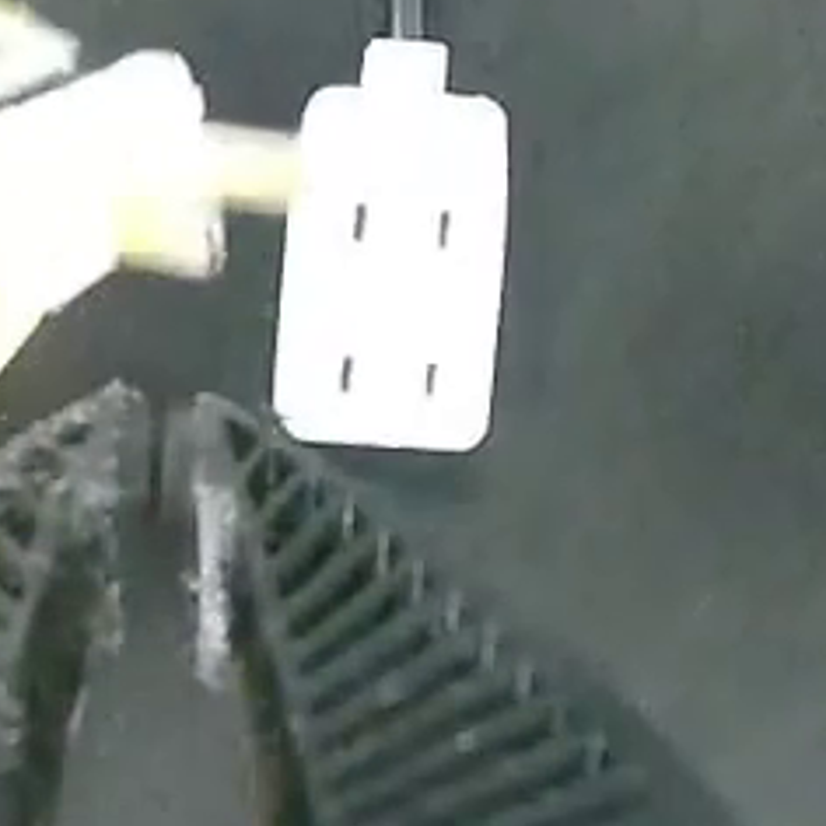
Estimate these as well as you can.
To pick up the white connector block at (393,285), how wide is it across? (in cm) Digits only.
3.0
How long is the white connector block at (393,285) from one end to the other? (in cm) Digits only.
5.7
